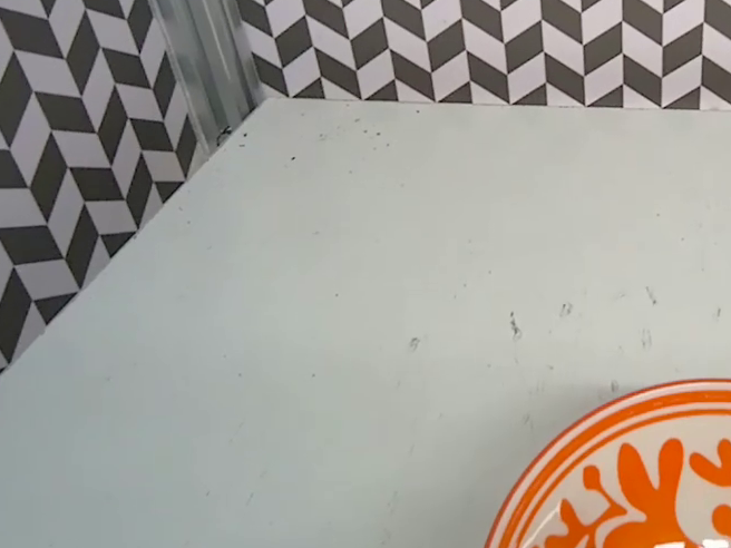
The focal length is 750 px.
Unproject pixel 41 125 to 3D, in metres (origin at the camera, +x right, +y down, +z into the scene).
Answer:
(-0.162, -0.078, 0.446)

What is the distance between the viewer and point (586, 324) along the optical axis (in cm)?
30.6

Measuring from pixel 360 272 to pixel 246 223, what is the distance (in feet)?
0.244

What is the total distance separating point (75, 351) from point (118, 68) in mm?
203

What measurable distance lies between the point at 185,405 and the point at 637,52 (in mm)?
318

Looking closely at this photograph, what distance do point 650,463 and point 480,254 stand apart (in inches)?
5.71

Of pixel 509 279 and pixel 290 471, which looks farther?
pixel 509 279

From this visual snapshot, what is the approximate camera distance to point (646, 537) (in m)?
0.231

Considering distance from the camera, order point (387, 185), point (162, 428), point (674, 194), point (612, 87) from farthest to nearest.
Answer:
1. point (612, 87)
2. point (387, 185)
3. point (674, 194)
4. point (162, 428)

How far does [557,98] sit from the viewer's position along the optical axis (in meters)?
0.485

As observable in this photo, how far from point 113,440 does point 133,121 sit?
24.7cm

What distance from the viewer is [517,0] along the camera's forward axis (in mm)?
450

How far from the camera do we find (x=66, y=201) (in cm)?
47.0

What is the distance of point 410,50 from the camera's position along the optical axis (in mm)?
495

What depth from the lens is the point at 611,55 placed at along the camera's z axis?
452 millimetres

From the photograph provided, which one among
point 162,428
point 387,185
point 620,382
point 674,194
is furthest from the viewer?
point 387,185

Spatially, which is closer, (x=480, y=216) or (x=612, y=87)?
(x=480, y=216)

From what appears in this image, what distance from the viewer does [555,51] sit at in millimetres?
464

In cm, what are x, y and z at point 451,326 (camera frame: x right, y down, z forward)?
(3.9, 2.0, 32.2)

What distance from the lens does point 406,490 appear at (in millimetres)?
273

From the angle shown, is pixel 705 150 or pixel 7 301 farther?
pixel 7 301

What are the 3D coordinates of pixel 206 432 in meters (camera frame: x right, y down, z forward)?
(-0.052, 0.051, 0.313)

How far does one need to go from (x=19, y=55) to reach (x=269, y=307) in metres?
0.191
